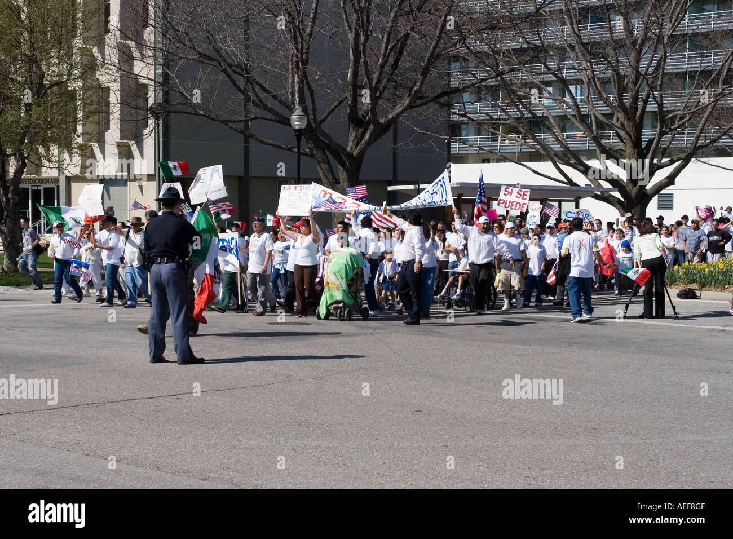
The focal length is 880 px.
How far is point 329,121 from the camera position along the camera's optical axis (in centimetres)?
3741

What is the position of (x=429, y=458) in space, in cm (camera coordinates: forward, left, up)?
(616, -44, -132)

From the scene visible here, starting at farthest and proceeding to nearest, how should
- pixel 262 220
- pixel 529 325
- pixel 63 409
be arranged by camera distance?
pixel 262 220, pixel 529 325, pixel 63 409

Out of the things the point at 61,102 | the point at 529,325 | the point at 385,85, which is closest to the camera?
the point at 529,325

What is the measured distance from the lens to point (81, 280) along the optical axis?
2075cm

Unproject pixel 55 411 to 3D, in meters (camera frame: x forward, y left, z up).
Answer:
(7.57, 2.68, -1.23)

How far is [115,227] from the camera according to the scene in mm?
18438

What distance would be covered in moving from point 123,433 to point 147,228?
12.8ft

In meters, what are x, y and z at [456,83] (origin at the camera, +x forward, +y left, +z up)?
(26.41, -2.70, 5.58)

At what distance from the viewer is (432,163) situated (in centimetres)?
4366

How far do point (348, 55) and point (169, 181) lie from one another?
9.79 metres

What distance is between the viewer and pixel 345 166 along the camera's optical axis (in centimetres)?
2241

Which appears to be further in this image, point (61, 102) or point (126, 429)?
point (61, 102)

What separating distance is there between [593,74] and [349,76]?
845 centimetres

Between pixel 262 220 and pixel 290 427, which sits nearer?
pixel 290 427

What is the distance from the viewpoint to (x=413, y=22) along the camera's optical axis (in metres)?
20.6

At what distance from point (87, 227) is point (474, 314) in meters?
9.30

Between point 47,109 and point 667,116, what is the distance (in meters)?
18.8

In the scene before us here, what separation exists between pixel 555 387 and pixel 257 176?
28.1 m

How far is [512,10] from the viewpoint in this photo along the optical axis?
23094mm

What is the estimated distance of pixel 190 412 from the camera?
755 centimetres

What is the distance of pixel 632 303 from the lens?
1942 cm
